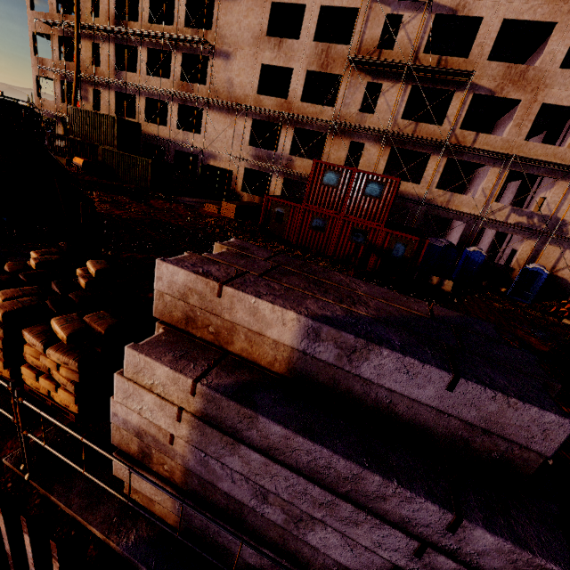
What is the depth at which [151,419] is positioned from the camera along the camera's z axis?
119 inches

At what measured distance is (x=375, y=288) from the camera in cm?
408

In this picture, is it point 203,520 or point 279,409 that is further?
point 203,520

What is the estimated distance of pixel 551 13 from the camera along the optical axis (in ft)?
55.1

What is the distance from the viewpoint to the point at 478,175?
24.4m

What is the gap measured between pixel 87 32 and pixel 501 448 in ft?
139

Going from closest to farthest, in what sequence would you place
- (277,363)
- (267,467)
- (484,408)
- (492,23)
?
(484,408) < (267,467) < (277,363) < (492,23)

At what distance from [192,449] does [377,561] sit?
1.92 metres

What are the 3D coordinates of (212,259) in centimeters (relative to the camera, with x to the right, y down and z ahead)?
(-93, -32, 364)

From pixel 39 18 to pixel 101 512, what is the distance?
154 feet

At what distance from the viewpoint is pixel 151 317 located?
716 cm

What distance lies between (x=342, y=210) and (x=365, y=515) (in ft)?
51.0

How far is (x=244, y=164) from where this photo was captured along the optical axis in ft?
85.7

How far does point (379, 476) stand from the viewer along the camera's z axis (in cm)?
222

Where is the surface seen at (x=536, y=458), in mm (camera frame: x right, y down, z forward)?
(2064, 1421, 2338)

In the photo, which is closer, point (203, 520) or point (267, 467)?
point (267, 467)

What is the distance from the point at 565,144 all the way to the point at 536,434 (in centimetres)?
2782

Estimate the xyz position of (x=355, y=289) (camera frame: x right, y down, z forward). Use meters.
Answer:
(0.96, 0.05, 3.85)

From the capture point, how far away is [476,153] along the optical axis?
19.8m

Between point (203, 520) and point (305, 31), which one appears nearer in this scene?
point (203, 520)

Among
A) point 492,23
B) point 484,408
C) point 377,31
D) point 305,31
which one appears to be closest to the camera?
point 484,408

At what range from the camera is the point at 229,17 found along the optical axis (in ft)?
76.2

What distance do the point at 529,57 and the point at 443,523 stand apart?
32.5 meters
